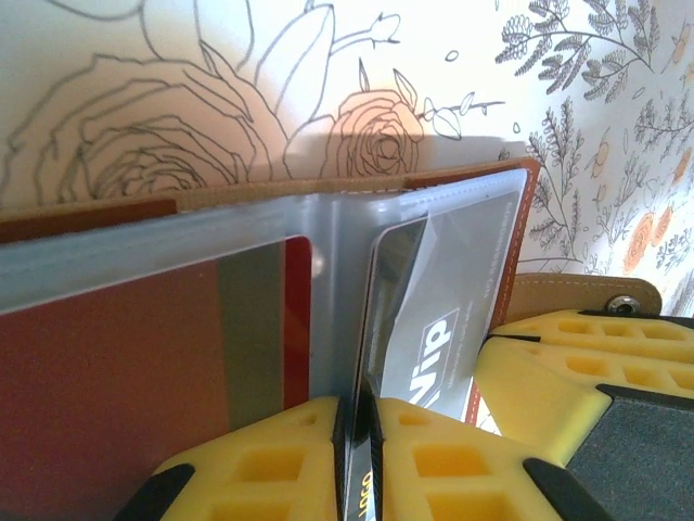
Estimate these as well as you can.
The gripper needs to line up with the red card @ (130, 358); what side-to-side move does that take (centimeters)? Positive means right.

-3.3

